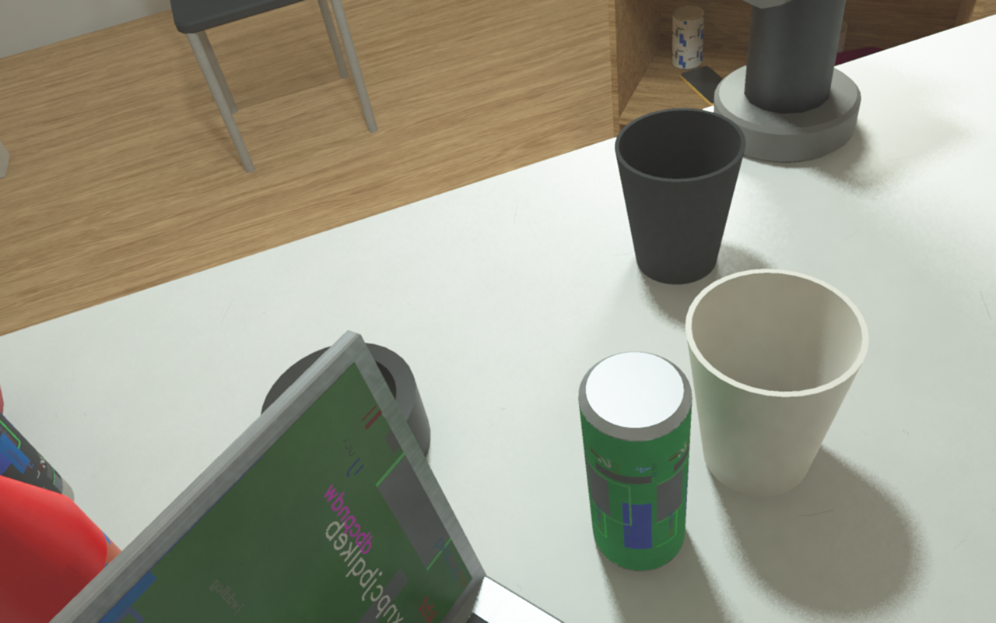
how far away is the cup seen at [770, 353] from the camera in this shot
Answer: Approx. 47.9 centimeters.
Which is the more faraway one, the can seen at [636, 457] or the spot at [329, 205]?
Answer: The spot at [329, 205].
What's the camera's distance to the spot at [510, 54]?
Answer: Approx. 261.2 centimeters.
